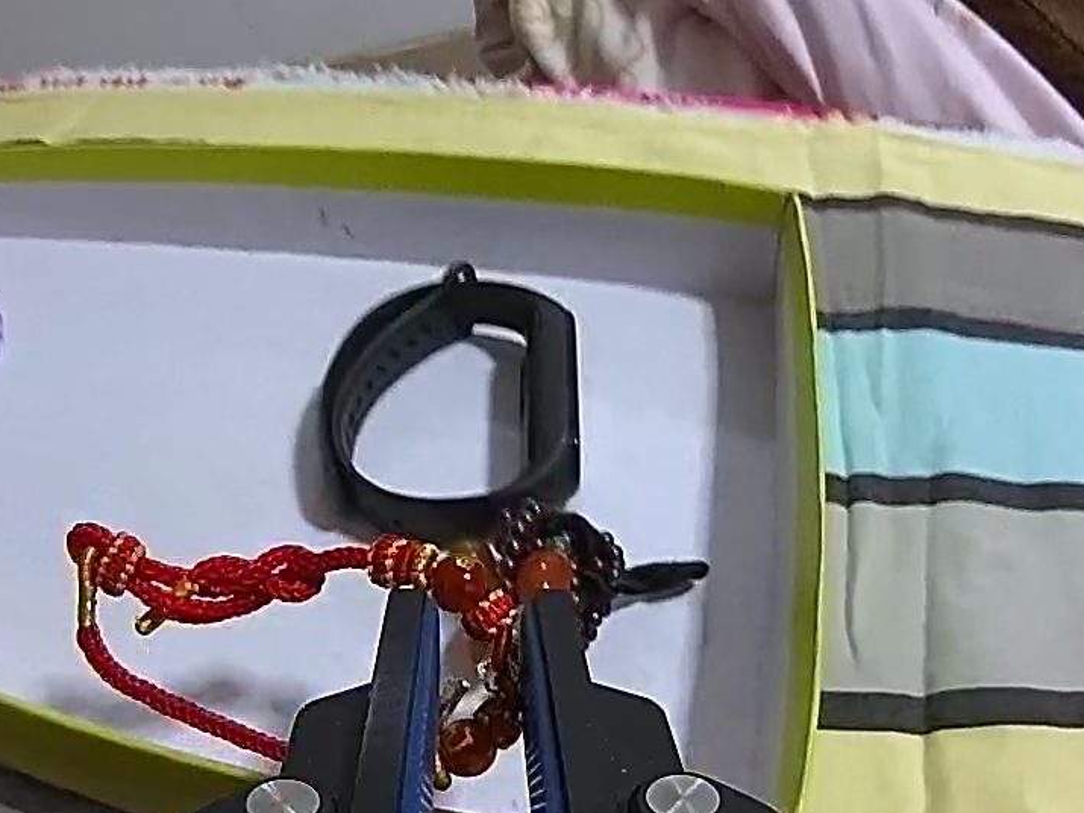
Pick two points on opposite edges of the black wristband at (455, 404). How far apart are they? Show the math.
Actual size ≈ 5.3 cm
Edges: (320, 404), (578, 404)
Size in the image = 578 − 320 = 258 px
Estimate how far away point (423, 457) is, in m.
0.201
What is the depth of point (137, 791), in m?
0.139
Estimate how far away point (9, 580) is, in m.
0.184
